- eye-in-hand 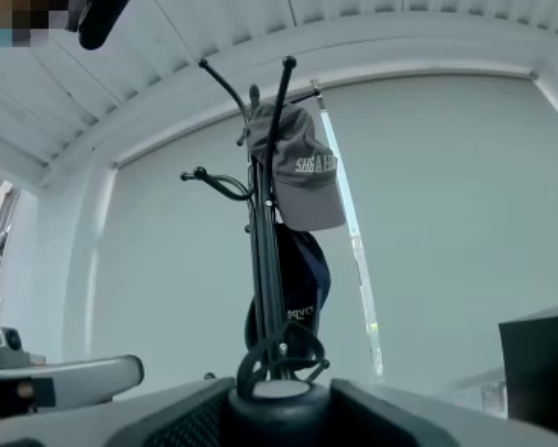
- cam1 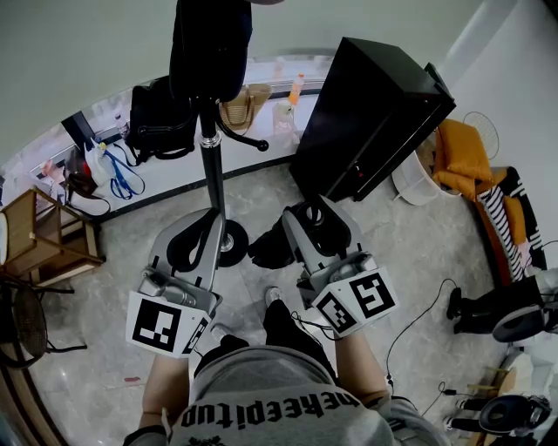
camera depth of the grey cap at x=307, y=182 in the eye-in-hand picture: 38.8 cm
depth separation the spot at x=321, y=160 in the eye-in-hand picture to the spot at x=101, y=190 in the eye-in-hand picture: 129.4 cm
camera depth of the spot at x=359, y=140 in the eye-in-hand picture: 122.8 cm
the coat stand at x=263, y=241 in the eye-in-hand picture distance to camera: 39.4 cm
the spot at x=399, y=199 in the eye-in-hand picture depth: 102.1 cm
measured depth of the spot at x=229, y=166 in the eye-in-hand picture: 139.6 cm
